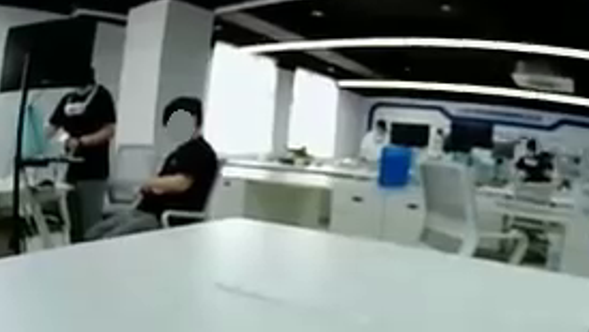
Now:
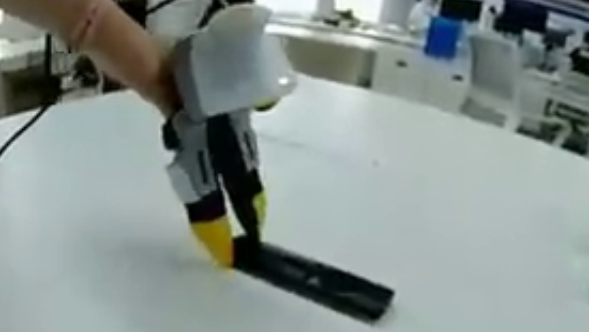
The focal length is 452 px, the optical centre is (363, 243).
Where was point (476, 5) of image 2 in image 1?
[424, 129]
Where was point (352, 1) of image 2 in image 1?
[304, 138]
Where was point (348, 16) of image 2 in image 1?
[301, 153]
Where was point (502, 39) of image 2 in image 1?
[451, 162]
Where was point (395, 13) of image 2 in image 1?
[347, 147]
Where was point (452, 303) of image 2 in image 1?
out of view
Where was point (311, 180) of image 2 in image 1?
out of view
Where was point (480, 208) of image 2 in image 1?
out of view
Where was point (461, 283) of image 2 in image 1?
out of view
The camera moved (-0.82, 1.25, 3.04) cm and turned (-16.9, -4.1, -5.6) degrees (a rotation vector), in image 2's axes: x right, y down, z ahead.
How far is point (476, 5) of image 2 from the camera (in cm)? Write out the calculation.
In image 1: (424, 129)
Lens distortion: too large to triangulate
Depth ~ 479.8 cm
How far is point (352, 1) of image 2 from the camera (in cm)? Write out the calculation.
In image 1: (304, 138)
Lens distortion: too large to triangulate
Depth ~ 505.4 cm
